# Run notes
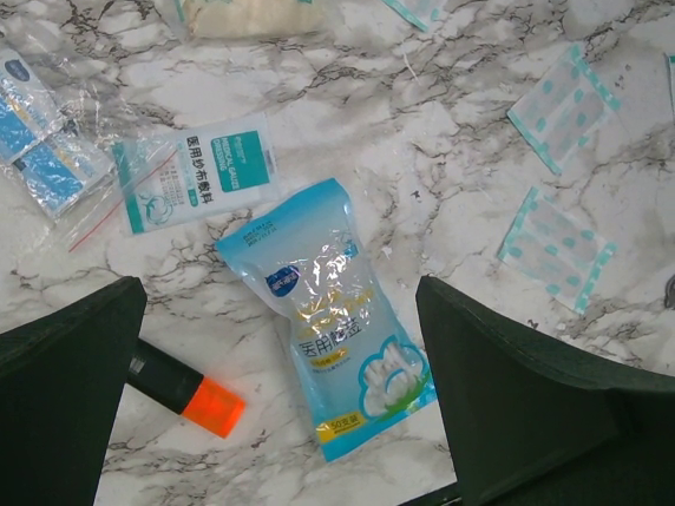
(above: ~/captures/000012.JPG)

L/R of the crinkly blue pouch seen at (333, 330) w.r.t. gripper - right
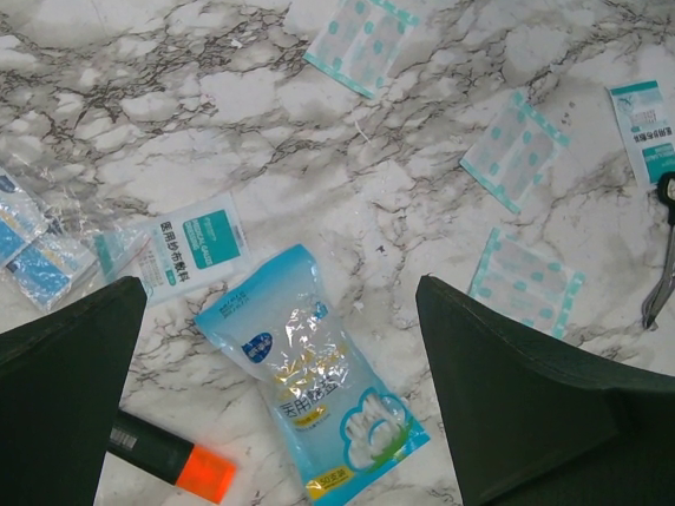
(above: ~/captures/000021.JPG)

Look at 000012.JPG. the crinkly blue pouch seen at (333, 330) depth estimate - 28.7 centimeters
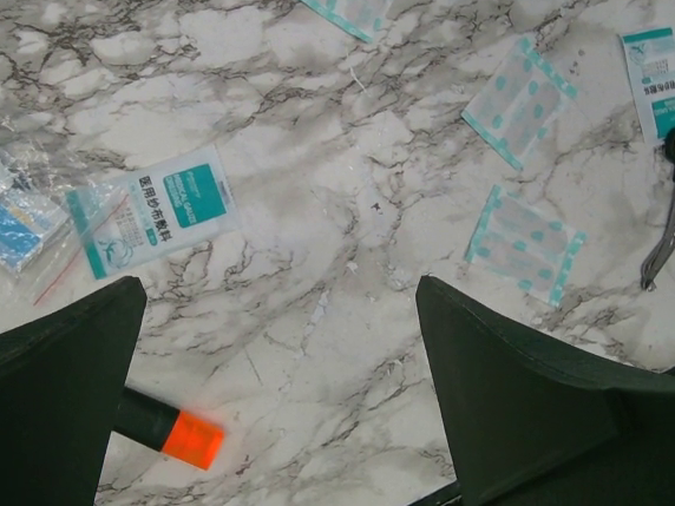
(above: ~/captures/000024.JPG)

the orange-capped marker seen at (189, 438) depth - 28.7 centimeters
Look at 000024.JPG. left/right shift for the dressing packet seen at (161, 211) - 8.4 centimeters to the left
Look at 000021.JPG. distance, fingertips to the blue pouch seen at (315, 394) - 18.1 centimeters
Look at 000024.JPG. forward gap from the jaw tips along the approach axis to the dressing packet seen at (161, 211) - 12.2 centimeters
